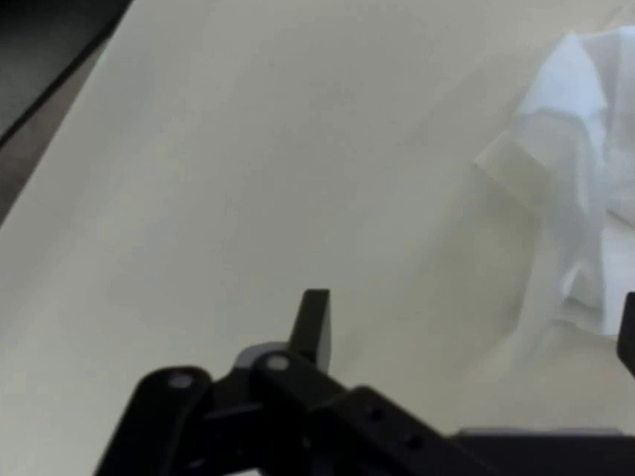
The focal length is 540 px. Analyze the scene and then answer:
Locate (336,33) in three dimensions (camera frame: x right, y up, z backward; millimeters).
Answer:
(7, 73, -196)

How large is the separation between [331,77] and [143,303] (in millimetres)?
147

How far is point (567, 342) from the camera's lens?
0.775 feet

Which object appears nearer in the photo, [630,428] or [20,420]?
[630,428]

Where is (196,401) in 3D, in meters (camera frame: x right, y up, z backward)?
(-0.022, -0.030, -0.103)

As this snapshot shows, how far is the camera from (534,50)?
0.18 m

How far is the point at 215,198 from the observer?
238mm

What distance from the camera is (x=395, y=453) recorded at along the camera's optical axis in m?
0.08

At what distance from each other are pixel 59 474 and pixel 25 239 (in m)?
0.18

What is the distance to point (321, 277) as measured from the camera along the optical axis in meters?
0.25

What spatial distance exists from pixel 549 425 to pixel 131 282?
0.716ft

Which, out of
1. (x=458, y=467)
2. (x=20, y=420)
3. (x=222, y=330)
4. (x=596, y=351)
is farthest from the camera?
(x=20, y=420)

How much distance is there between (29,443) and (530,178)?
1.085ft

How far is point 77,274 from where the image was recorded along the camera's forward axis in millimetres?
274

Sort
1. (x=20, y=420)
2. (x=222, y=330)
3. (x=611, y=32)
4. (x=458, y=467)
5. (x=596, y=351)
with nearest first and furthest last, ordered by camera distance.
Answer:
(x=458, y=467) < (x=611, y=32) < (x=596, y=351) < (x=222, y=330) < (x=20, y=420)

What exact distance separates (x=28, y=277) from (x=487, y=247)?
0.22 m

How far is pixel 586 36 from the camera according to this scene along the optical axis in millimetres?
178

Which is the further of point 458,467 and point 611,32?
point 611,32

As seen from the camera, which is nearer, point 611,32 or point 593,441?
point 593,441

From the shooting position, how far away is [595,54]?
18.0cm

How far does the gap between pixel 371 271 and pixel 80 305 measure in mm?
150

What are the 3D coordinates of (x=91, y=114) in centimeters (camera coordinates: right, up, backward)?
(-9.1, 5.0, -23.2)

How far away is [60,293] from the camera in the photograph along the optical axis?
0.28 m
